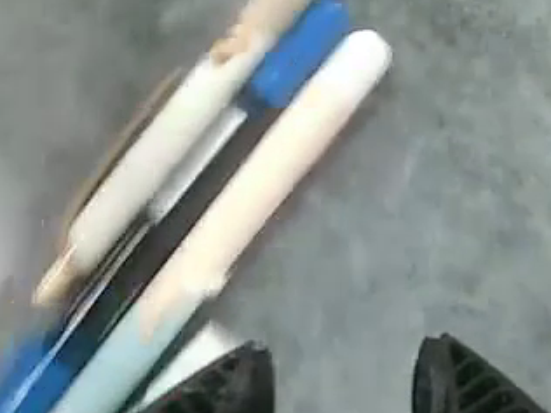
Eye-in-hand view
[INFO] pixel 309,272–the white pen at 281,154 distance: 2.9 centimetres
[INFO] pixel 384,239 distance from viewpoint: 18.2 centimetres
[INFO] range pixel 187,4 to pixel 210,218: 4.8 centimetres
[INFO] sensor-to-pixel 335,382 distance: 18.6 centimetres
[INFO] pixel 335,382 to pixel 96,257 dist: 6.3 centimetres
